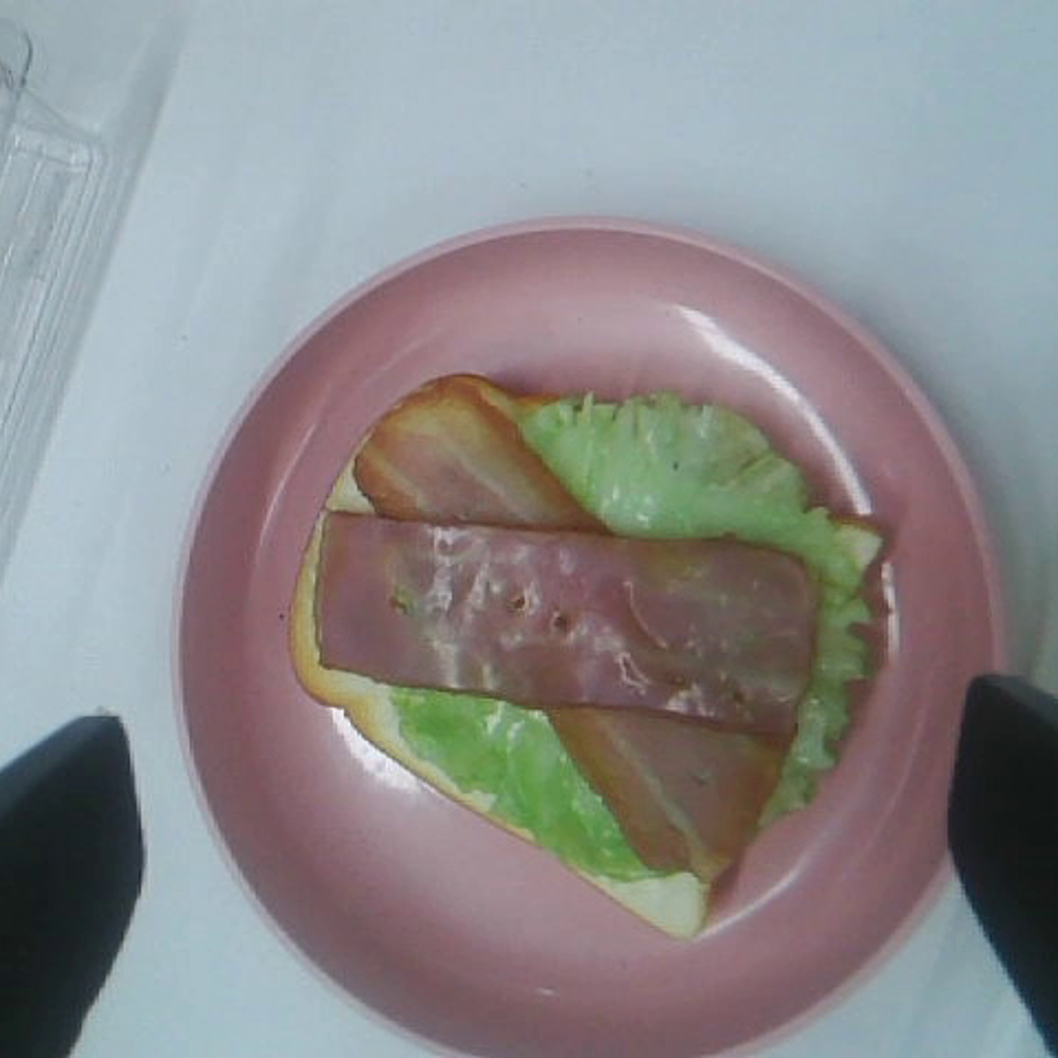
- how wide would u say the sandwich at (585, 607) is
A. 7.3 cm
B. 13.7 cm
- B.
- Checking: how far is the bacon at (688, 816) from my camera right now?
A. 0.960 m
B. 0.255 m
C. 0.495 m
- B.
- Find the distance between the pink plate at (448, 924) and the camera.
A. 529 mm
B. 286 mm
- B.
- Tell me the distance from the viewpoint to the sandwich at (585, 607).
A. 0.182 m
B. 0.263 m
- B.
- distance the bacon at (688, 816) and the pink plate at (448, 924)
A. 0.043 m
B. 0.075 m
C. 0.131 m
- B.
